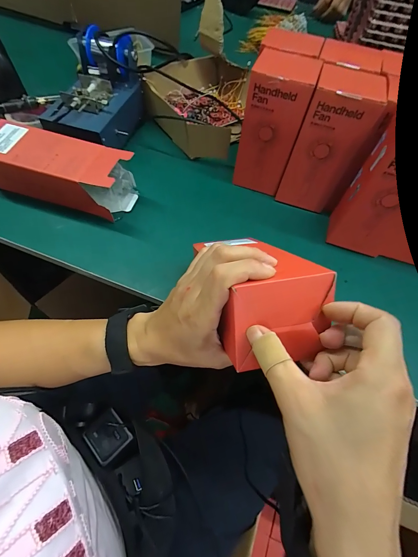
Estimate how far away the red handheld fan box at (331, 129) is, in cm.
40.9
